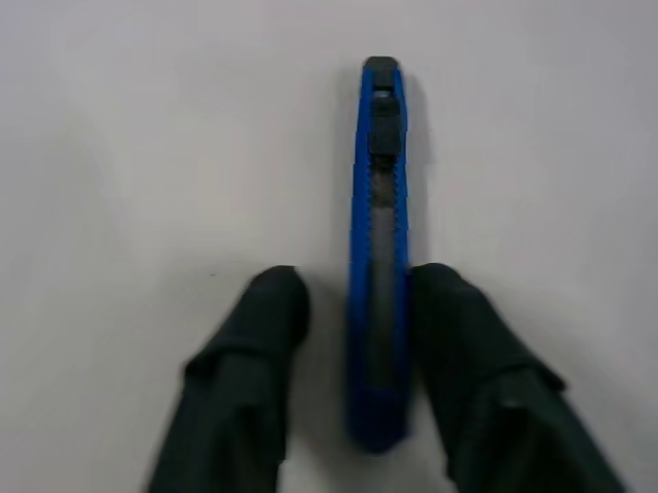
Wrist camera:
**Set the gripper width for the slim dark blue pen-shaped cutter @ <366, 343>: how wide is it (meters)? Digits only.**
0.015

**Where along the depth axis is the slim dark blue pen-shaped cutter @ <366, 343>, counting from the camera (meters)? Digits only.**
0.096

